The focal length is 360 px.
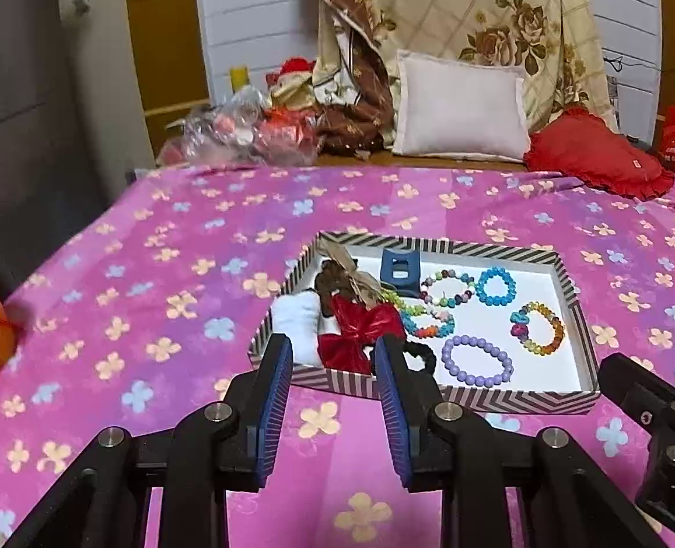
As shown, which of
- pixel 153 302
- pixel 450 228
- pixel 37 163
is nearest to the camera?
pixel 153 302

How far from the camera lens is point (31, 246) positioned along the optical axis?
931mm

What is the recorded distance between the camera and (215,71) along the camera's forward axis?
1.134 meters

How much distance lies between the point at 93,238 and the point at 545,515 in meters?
0.776

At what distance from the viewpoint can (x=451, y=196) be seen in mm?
623

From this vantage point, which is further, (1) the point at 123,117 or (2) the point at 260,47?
(1) the point at 123,117

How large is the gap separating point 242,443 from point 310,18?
1279mm

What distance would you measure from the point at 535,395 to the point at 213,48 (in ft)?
4.583

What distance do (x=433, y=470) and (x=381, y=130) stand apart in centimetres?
98.8

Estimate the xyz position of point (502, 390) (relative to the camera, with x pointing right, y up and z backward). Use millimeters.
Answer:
(133, -96, -259)

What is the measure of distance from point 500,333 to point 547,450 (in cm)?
32.3

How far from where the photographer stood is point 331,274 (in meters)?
0.420

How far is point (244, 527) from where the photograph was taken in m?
0.217

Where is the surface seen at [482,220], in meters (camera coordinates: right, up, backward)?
(0.239, 0.085, -0.551)

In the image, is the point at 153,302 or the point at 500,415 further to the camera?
the point at 153,302

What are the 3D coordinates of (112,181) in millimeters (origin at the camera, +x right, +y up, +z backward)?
(-1121, 444, -1493)

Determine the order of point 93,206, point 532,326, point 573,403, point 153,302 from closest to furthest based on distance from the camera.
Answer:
point 573,403, point 532,326, point 153,302, point 93,206

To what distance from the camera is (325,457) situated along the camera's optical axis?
0.268m

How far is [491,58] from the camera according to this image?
920mm

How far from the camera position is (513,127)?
0.876 meters

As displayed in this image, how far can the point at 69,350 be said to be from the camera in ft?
1.211

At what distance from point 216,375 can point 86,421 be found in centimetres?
16.0

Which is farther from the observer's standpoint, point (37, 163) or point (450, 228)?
point (37, 163)
